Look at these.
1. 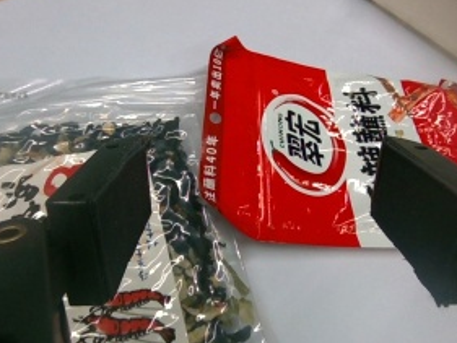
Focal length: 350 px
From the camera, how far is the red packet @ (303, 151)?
About 24.4 centimetres from the camera.

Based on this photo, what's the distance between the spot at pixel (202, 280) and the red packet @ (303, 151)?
11.5 centimetres

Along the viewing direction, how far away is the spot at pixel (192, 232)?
Close to 19.2 centimetres.

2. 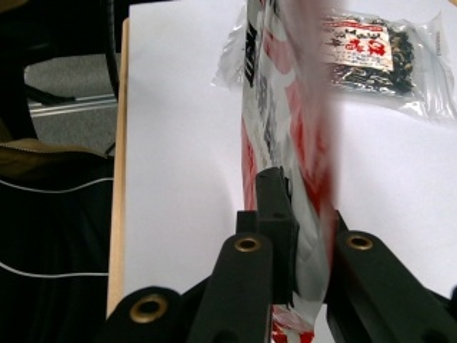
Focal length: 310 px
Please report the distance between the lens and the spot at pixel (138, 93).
36.4 centimetres or so.

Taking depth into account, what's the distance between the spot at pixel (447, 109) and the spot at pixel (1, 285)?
Best guess: 44.9 centimetres.

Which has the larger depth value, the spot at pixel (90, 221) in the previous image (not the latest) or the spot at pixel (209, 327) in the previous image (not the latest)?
The spot at pixel (209, 327) in the previous image (not the latest), I'd say.

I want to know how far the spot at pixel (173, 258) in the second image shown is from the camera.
Around 24.0 centimetres.

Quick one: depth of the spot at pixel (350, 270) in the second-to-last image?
About 20.7 centimetres from the camera.

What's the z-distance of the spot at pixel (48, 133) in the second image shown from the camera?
Looks like 135.9 centimetres.

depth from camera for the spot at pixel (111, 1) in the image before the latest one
Looks like 31.7 centimetres.

